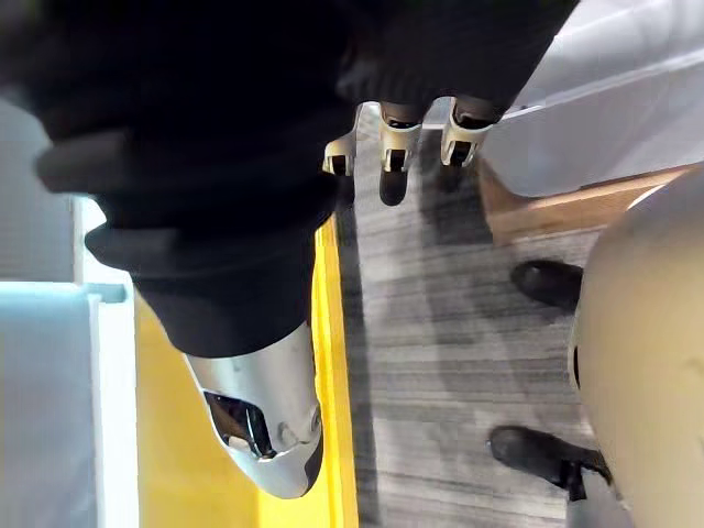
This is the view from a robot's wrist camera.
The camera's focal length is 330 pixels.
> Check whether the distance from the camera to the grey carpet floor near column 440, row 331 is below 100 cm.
yes
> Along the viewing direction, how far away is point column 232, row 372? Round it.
roughly 0.07 m
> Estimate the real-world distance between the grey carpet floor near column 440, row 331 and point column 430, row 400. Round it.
roughly 0.13 m
